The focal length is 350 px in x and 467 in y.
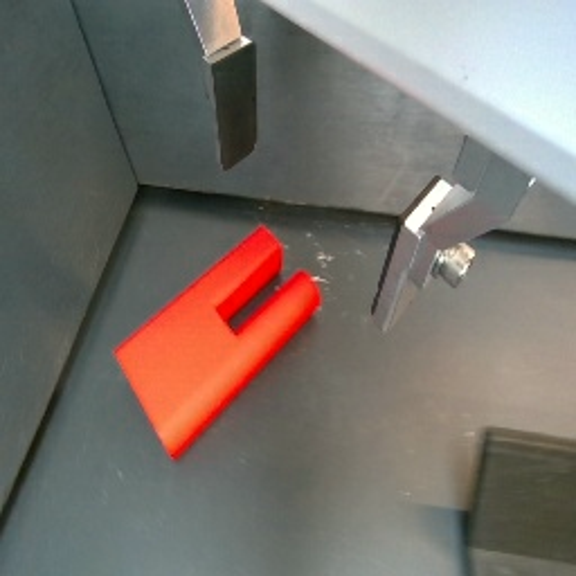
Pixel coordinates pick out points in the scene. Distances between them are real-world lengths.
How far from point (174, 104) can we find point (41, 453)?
0.18 meters

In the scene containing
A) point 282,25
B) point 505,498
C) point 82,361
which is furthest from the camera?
point 282,25

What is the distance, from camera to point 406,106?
0.23m

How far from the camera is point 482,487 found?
0.15m

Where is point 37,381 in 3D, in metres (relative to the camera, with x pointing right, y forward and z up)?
(-0.121, 0.173, -0.034)

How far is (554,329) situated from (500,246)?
5.3cm

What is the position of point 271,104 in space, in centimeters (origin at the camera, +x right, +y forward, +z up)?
(-0.7, 23.6, 9.3)

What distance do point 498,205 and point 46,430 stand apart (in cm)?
20.7

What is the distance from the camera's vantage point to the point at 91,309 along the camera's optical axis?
0.21 meters

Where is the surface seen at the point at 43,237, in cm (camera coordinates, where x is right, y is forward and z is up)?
(-12.9, 19.0, 2.2)

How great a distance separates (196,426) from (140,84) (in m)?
0.18

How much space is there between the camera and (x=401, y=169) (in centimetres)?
23.4

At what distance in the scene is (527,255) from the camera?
23.9 cm

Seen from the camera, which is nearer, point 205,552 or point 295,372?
point 205,552

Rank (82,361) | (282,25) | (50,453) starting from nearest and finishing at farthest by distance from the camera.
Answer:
(50,453) < (82,361) < (282,25)

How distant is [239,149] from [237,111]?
0.053ft

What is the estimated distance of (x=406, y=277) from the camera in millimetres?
119

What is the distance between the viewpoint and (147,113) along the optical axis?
0.794 feet

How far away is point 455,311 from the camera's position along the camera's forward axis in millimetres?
216

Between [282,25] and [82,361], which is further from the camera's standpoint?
[282,25]

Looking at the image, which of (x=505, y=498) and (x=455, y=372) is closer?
(x=505, y=498)

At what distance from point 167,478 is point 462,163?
6.19 inches

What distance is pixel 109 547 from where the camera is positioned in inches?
6.04
